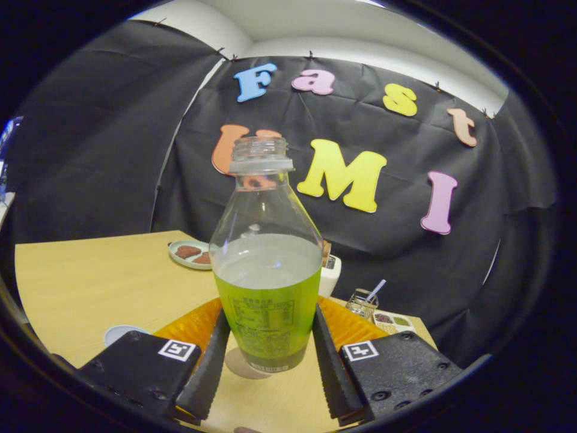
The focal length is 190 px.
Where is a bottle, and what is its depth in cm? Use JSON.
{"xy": [266, 242], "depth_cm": 9.1}
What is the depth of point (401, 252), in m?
0.629
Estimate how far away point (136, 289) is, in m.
0.363
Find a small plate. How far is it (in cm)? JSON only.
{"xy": [186, 262], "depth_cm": 57.4}
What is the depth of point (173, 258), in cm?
60.9
